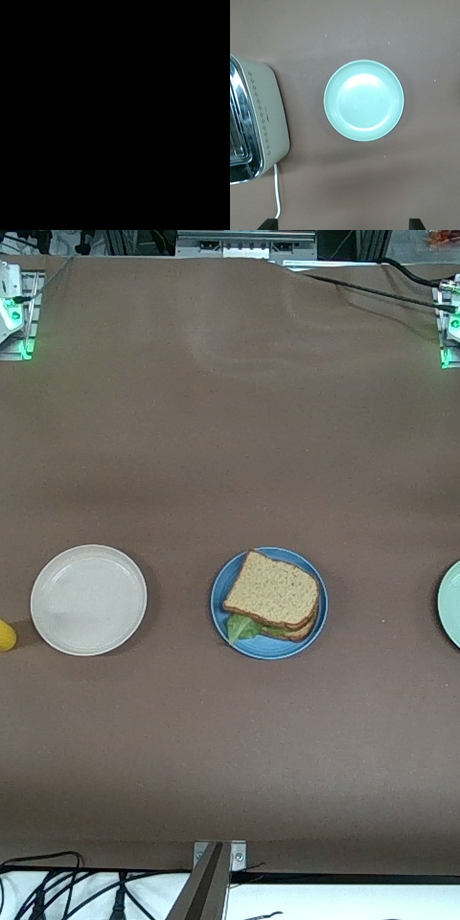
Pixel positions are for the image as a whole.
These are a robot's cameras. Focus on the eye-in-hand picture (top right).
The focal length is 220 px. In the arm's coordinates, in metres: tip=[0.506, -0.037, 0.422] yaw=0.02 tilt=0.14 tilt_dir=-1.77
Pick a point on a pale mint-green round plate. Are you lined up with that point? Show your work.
Pale mint-green round plate: pixel (364, 100)
Spot straight below the gripper: (359, 126)
Gap right in the image: about 0.013 m
Gap up in the image: about 0.066 m
Image right, in the arm's axes = (cos(yaw), sin(yaw)) = (cos(0.02), sin(0.02)) = (1.000, 0.020)
Image up, in the arm's axes = (-sin(yaw), cos(yaw)) = (-0.020, 1.000)
Move = gap right * image right + gap up * image up = 0.013 * (1.000, 0.020) + 0.066 * (-0.020, 1.000) = (0.012, 0.066) m
Goal = tip + move = (0.506, -0.037) + (0.012, 0.066) = (0.518, 0.029) m
Length of the move = sqrt(0.012^2 + 0.066^2) = 0.067 m
Lined up (within 0.02 m)? 0.067 >= 0.02, so no
